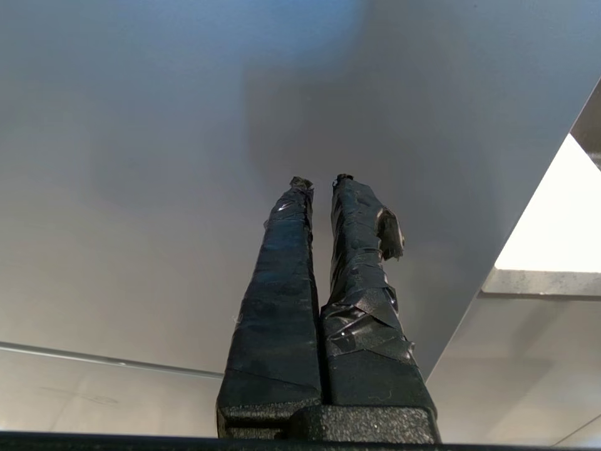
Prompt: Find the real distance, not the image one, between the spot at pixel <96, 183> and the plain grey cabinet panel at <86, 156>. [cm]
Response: 1.7

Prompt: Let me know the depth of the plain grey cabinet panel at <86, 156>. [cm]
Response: 19.1

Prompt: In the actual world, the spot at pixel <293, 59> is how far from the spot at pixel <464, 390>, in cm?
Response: 61.4

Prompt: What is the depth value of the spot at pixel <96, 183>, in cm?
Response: 20.3

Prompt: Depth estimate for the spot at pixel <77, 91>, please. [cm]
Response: 16.7

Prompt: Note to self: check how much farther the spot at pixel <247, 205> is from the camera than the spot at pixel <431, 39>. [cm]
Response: 6.1

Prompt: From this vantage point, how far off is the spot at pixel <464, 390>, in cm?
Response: 62.4

